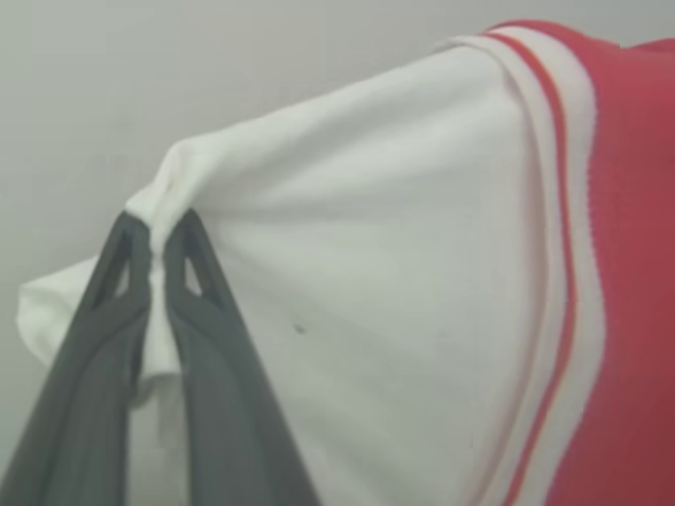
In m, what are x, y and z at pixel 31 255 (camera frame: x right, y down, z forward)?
(-0.214, 0.005, 0.366)

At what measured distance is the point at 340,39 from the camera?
0.371 meters

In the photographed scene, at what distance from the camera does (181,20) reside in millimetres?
328

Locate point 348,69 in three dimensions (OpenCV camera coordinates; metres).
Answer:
(0.008, -0.123, 0.384)

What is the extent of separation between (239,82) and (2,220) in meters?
0.190

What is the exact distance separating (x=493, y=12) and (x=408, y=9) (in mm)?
64

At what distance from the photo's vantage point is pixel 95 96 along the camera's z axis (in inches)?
13.01

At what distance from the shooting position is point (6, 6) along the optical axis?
0.934ft

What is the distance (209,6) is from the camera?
1.082 ft

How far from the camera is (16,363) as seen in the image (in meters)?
0.403

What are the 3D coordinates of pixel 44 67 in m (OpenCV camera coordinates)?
(-0.179, -0.115, 0.310)

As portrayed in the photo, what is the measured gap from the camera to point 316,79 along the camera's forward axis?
1.244 ft

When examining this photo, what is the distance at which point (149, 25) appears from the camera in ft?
1.055

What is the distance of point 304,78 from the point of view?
37.6 cm
